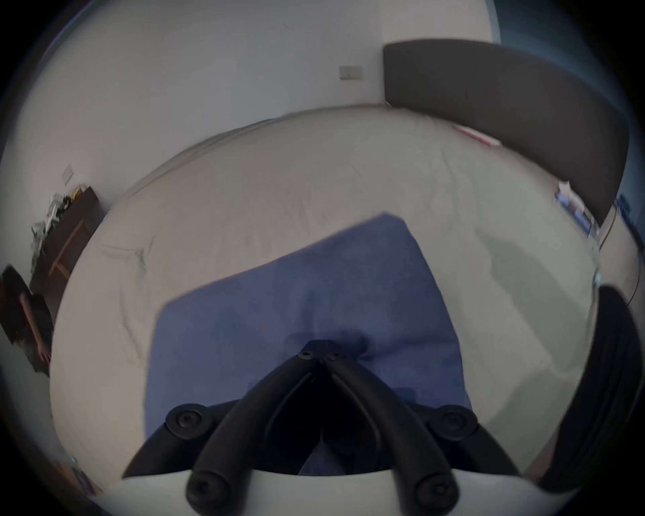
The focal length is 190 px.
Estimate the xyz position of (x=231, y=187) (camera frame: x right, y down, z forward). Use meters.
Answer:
(-0.181, -0.143, 0.336)

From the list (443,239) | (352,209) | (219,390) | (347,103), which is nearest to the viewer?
(219,390)

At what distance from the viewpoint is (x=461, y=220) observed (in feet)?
0.665

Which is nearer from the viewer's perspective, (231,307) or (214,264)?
(231,307)

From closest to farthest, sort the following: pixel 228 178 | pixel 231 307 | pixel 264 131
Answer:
1. pixel 231 307
2. pixel 228 178
3. pixel 264 131

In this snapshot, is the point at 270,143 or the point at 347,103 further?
the point at 347,103

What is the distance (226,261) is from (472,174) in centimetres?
45.2

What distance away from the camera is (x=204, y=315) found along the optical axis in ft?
0.475

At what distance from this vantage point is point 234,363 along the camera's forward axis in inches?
4.70

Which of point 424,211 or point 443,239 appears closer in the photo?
point 443,239

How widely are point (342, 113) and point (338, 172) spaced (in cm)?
66.4

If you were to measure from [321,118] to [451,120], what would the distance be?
0.695 meters

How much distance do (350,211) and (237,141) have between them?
684 mm

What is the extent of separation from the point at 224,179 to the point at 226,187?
0.158ft

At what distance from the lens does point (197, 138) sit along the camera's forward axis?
86.1 centimetres

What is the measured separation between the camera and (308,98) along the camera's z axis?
3.098ft

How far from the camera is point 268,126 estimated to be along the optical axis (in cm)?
70.9

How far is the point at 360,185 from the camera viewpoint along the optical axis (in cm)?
27.3

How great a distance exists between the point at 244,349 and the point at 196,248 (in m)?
0.183

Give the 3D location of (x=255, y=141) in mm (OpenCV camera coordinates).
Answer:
(-232, -401, 549)

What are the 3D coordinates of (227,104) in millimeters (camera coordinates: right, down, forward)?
(-566, -918, 796)

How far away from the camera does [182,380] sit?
0.114 m

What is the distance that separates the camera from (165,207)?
35.9cm
